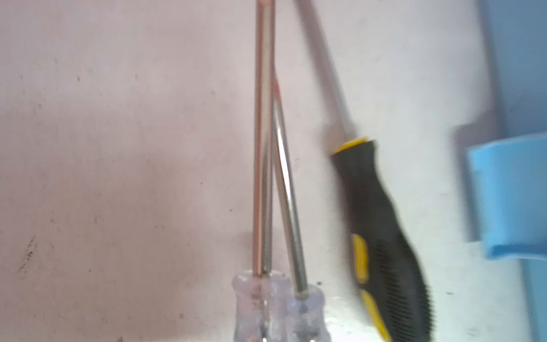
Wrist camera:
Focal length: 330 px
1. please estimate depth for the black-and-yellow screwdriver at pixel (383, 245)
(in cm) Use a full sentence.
Relative to the camera, the black-and-yellow screwdriver at pixel (383, 245) sits at a depth of 13.1 centimeters.
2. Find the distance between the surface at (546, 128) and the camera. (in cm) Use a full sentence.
The z-distance from the camera to the surface at (546, 128) is 14.2 centimeters.
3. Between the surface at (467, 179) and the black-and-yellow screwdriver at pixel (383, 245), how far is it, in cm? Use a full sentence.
In the real scene, the black-and-yellow screwdriver at pixel (383, 245) and the surface at (467, 179) are separated by 6.1 centimeters, point to point.
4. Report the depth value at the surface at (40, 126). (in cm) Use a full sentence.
The surface at (40, 126) lies at roughly 12.6 centimeters from the camera.
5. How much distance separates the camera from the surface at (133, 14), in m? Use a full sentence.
The z-distance from the camera to the surface at (133, 14) is 0.136 meters.
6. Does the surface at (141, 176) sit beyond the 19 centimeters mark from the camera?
No
